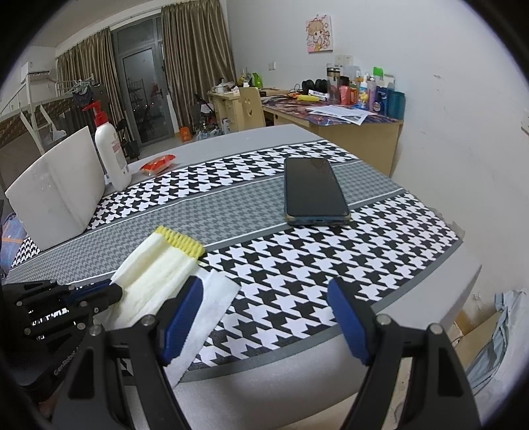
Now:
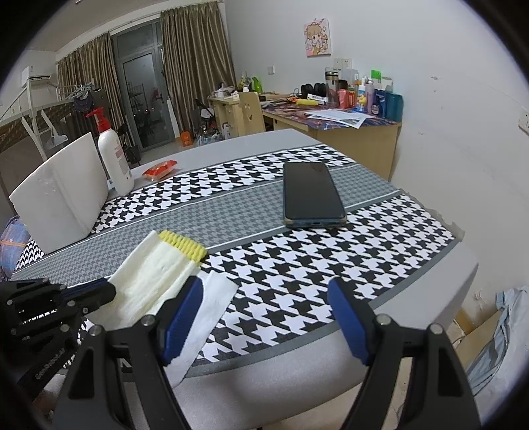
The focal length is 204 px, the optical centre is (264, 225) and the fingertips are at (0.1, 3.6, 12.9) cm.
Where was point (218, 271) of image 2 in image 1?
[217, 270]
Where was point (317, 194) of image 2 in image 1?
[319, 190]
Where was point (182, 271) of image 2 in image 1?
[180, 269]
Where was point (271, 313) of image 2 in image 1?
[272, 315]
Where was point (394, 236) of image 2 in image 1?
[399, 235]
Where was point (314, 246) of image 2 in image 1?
[316, 244]
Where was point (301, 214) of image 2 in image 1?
[303, 211]
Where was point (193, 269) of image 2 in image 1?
[192, 267]
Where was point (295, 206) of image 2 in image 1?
[297, 203]
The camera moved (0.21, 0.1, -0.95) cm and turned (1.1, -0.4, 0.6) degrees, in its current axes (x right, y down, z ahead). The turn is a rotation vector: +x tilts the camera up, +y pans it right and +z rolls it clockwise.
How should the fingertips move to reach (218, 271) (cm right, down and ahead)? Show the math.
Same point in image 1: (217, 270)
Lens distortion: small
Without the rotation = (217, 270) rotated by (-1.1, 0.4, -0.6) degrees = (219, 275)
Disparity in y = 275 − 271 = 4 px, too small to triangulate
Depth by eye ≈ 19.9 cm
Right of the camera ≈ -4.7 cm
Down from the camera ≈ 4.7 cm
Offset = (right, down, depth) − fingertips = (-4.7, 4.7, 19.9) − (0.1, 3.6, 12.9) = (-4.8, 1.1, 7.0) cm
Between the fingers? no
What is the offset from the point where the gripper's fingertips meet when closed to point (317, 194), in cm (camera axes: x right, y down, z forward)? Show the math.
Same point in image 1: (319, 190)
Lens distortion: small
Without the rotation = (319, 190) rotated by (-1.1, 0.4, -0.6) degrees = (320, 193)
Disparity in x = 320 − 317 = 3 px, too small to triangulate
Depth by eye ≈ 26.3 cm
Right of the camera ≈ 7.0 cm
Down from the camera ≈ -4.2 cm
Offset = (right, down, depth) − fingertips = (7.0, -4.2, 26.3) − (0.1, 3.6, 12.9) = (6.9, -7.8, 13.4) cm
Between the fingers? no
